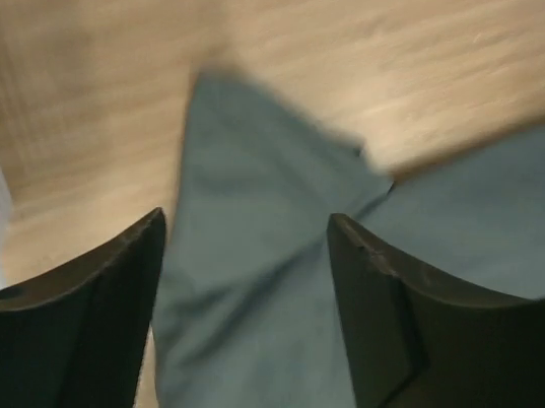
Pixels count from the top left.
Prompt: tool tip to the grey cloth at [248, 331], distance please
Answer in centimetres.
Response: 19.1 centimetres

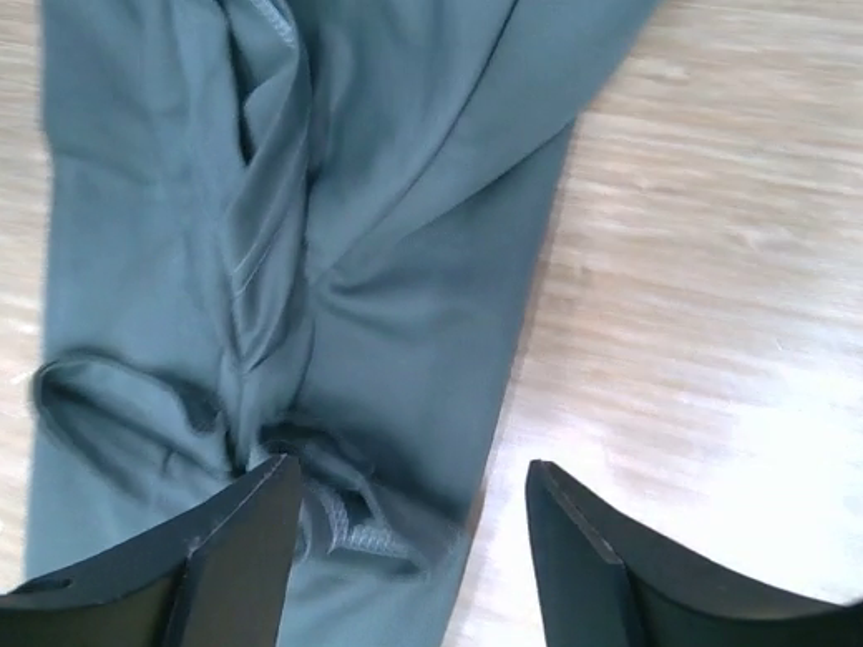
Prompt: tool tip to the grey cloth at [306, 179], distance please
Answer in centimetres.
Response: 13.3 centimetres

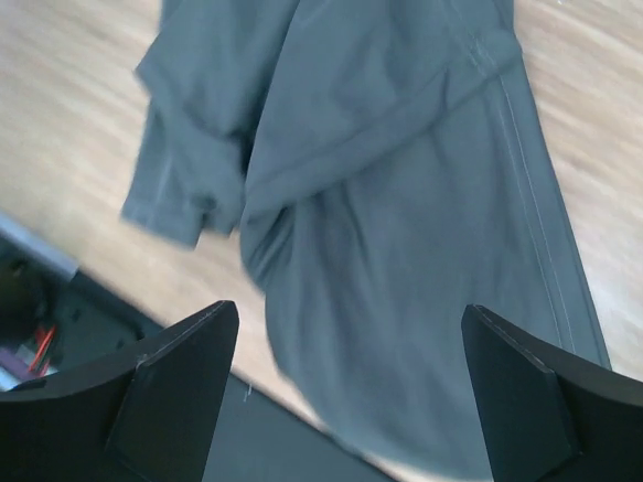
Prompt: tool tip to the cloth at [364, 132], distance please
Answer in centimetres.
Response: 11.0 centimetres

